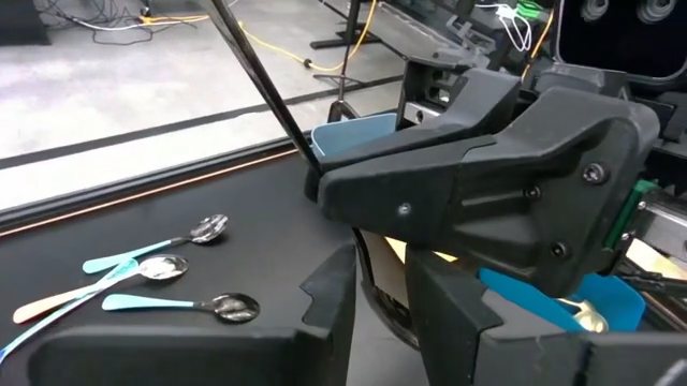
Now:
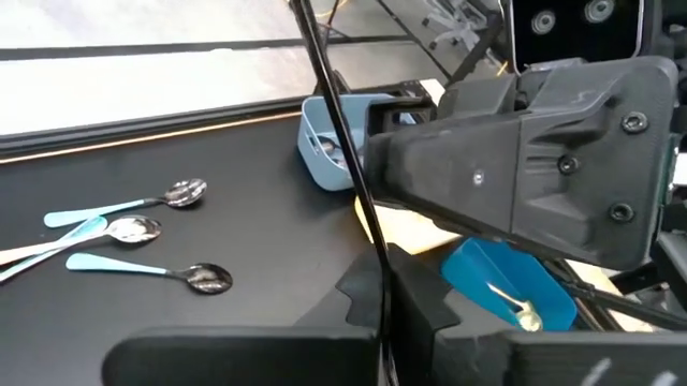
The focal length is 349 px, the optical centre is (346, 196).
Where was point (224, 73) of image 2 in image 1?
[252, 134]
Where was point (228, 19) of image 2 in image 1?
[250, 87]
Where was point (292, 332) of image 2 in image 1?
on the gripper
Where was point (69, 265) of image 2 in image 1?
[105, 306]
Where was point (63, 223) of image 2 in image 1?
[100, 268]
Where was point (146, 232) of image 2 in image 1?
[175, 269]
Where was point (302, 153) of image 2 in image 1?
hidden
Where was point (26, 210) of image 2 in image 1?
[67, 260]
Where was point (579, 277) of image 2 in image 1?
[640, 267]
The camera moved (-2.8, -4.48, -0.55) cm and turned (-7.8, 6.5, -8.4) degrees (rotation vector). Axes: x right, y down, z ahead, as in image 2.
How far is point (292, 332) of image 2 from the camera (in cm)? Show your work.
In image 1: it moves with the camera, so can't triangulate
Depth by eye ~ 3.5 cm
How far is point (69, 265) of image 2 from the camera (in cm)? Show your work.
In image 1: (105, 306)
Lens distortion: small
Corrected for the turn = (105, 306) rotated by (7.8, -6.5, 8.4) degrees = (38, 222)
Parallax in y = 222 - 265 = -43 px
Pixels from centre = 222 - 196 = 26 px
Depth = (focal length * move down - pixels from centre * move ahead) / parallax = (349 * (-4.48) - 26 * (-0.55)) / (-43) = (-1563.52 - (-14.3)) / (-43) = -1549.22 / (-43) = 36.0 cm
